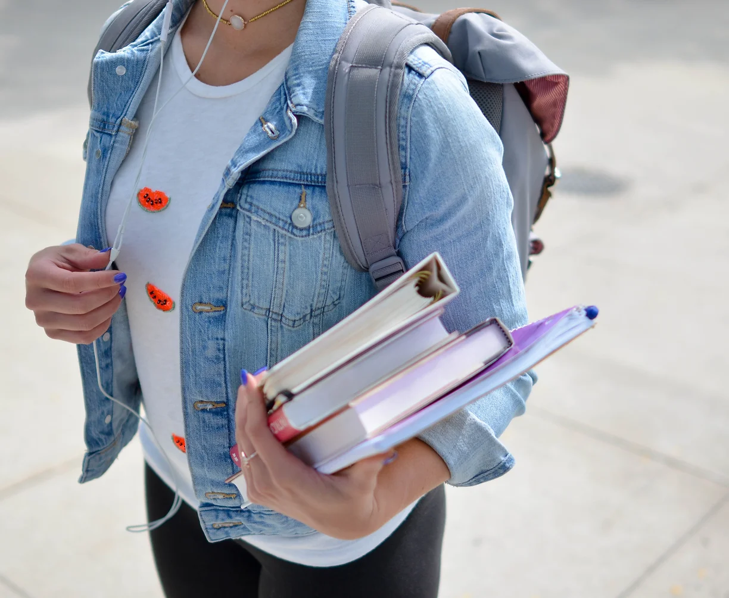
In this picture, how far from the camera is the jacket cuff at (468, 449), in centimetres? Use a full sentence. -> As far as I can tell, the jacket cuff at (468, 449) is 116 centimeters from the camera.
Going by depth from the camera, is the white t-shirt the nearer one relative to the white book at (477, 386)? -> No.
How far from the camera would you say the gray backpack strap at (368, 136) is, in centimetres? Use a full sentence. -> The camera is separated from the gray backpack strap at (368, 136) by 115 centimeters.
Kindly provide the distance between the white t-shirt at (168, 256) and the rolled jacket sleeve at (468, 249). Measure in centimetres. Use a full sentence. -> Taking depth into account, the white t-shirt at (168, 256) and the rolled jacket sleeve at (468, 249) are 33 centimeters apart.
